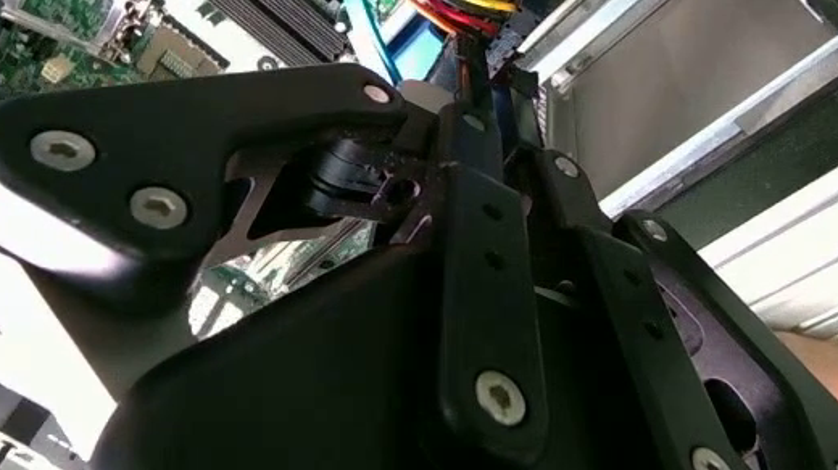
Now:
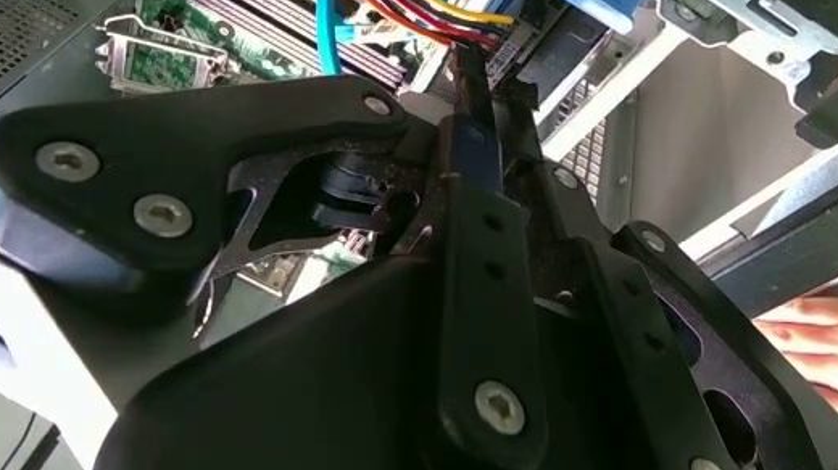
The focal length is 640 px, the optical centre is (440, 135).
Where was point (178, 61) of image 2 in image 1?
[86, 3]
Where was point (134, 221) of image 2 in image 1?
on the gripper
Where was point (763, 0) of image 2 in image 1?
out of view
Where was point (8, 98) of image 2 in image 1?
out of view
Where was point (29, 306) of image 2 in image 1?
on the gripper
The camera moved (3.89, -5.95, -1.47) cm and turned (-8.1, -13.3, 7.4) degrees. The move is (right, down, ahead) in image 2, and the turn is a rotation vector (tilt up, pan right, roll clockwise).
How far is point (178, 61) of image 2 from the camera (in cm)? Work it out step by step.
Match in image 1: (86, 3)
Lens distortion: small
Corrected for the turn = (86, 3) rotated by (8.1, 13.3, -7.4) degrees = (234, -42)
Disparity in y = -42 - 61 = -103 px
Pixels from centre = -42 - 135 = -177 px
Depth = (focal length * move down - pixels from centre * move ahead) / disparity = (640 * (-5.95) - (-177) * (-1.47)) / (-103) = (-3808 - 260.19) / (-103) = -4068.19 / (-103) = 39.5 cm
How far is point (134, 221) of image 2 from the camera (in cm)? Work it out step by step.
Match in image 1: it moves with the camera, so can't triangulate
Estimated depth: about 6.9 cm
